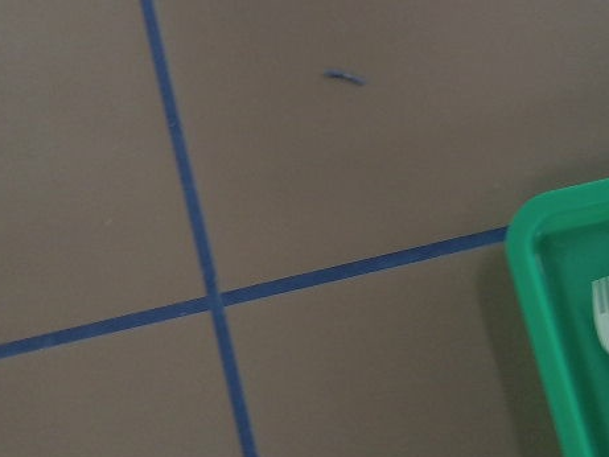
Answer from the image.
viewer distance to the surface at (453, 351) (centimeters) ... 40.5
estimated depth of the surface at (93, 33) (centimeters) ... 46.3
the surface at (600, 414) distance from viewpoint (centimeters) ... 38.5
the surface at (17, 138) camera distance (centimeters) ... 46.2
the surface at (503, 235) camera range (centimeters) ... 40.8
